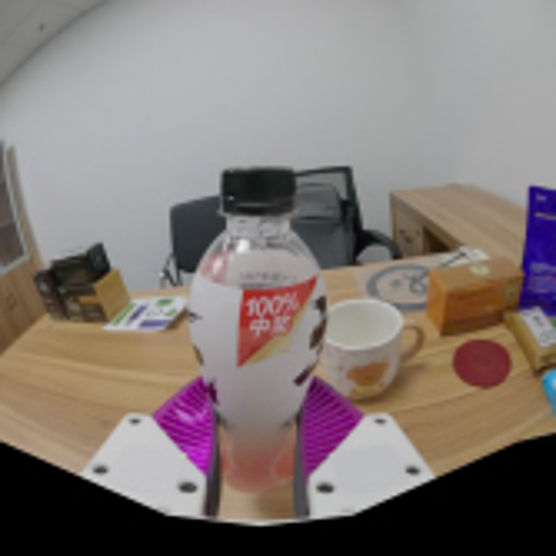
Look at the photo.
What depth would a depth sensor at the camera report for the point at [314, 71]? Along the camera's viewing axis, the point at [314, 71] is 1.30 metres out.
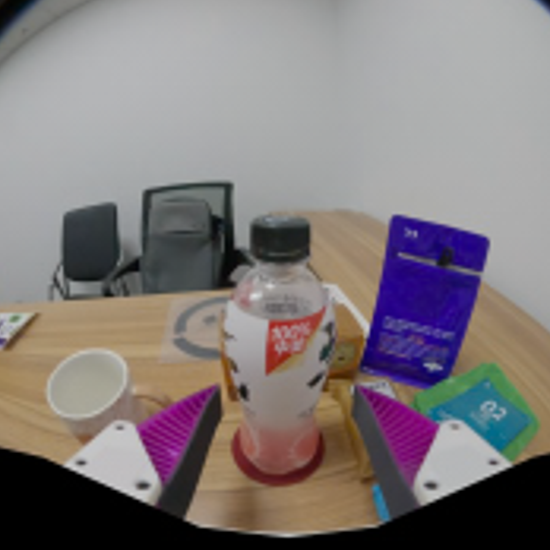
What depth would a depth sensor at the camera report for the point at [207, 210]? Along the camera's viewing axis, the point at [207, 210] is 1.03 metres out.
